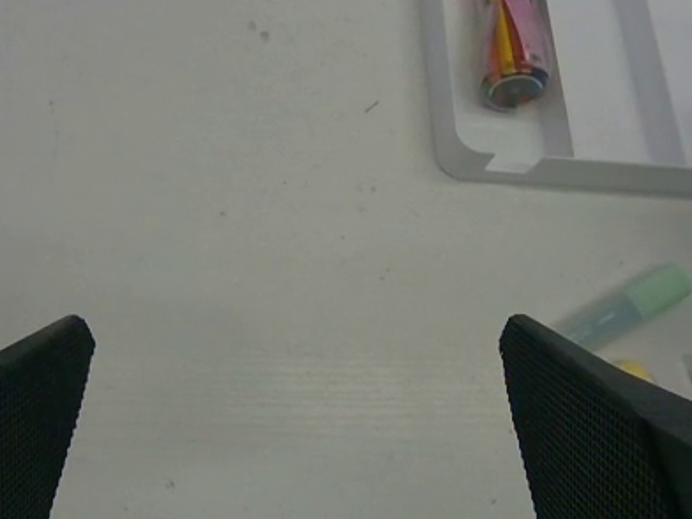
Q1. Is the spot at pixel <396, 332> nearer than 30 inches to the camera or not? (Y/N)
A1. Y

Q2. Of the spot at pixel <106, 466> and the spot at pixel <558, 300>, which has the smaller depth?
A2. spot at pixel <106, 466>

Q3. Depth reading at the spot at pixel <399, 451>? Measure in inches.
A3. 14.9

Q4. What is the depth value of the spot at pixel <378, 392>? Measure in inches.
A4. 15.2

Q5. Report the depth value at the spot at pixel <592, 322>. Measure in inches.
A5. 16.8

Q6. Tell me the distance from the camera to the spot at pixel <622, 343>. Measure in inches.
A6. 16.9

